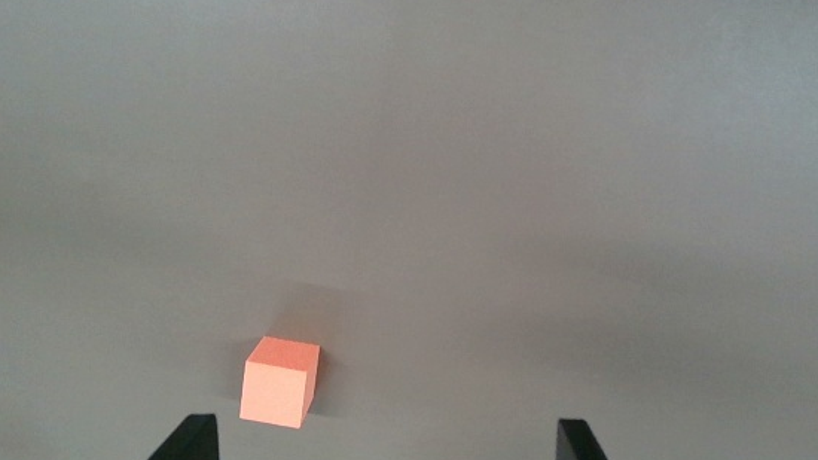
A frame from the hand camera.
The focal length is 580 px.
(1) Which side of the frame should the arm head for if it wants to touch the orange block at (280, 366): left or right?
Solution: left
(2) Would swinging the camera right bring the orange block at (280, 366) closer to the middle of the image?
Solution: no
